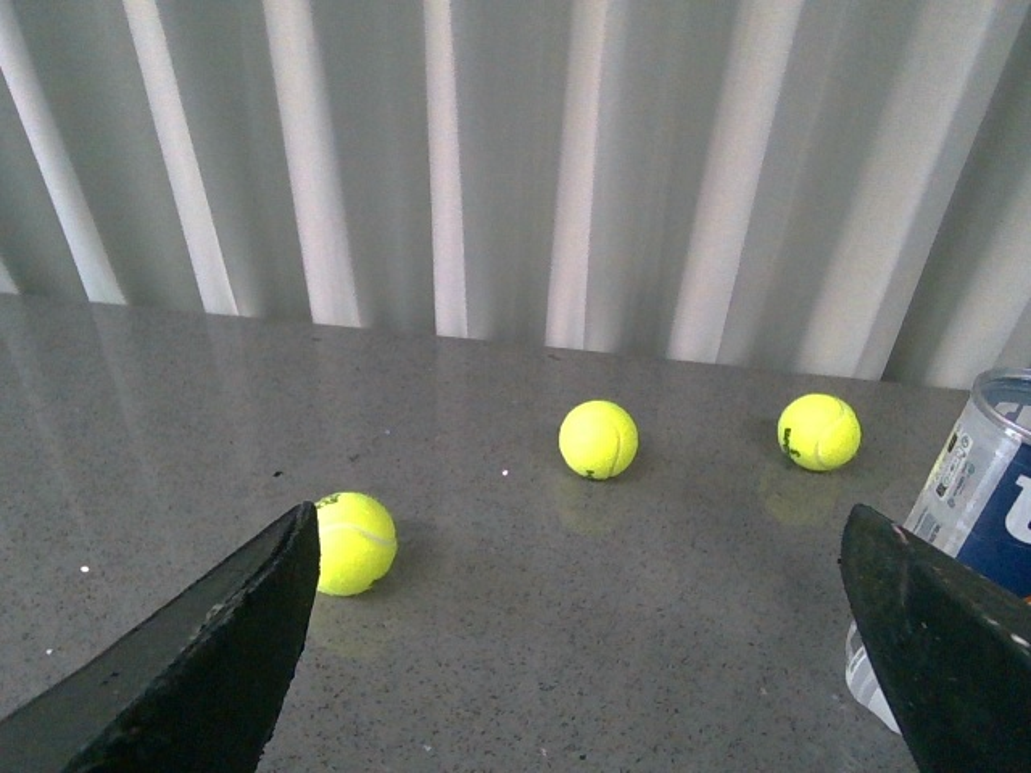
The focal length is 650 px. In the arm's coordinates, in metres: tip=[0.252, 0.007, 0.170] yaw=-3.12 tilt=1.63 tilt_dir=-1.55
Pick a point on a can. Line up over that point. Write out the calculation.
Can: pixel (973, 501)
Spot straight below the gripper: below the picture
Gap right in the picture: about 0.209 m
Gap up in the picture: about 0.162 m
Picture right, in the arm's axes = (cos(yaw), sin(yaw)) = (cos(-3.12), sin(-3.12)) = (-1.000, -0.022)
Picture up, in the arm's axes = (-sin(yaw), cos(yaw)) = (0.022, -1.000)
Move = gap right * picture right + gap up * picture up = 0.209 * (-1.000, -0.022) + 0.162 * (0.022, -1.000) = (-0.205, -0.167) m
New position = tip + move = (0.252, 0.007) + (-0.205, -0.167) = (0.047, -0.160) m
Distance to move = sqrt((-0.205)^2 + (-0.167)^2) = 0.264 m
Already lined up (within 0.02 m)? 0.264 >= 0.02, so no
